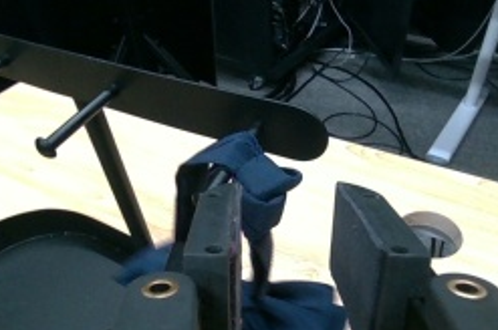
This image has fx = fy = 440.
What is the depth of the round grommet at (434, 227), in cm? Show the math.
Real size: about 4.2 cm
Edge pixels: (422, 212), (453, 252)
Size in the image = sqrt((453 - 422)^2 + (252 - 212)^2) = 51 px
Distance from the camera = focal length * real size / size in the image = 440 * 4.2 / 51 = 36.2 cm
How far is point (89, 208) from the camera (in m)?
0.40
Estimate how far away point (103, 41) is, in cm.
144.8
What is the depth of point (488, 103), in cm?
152.0
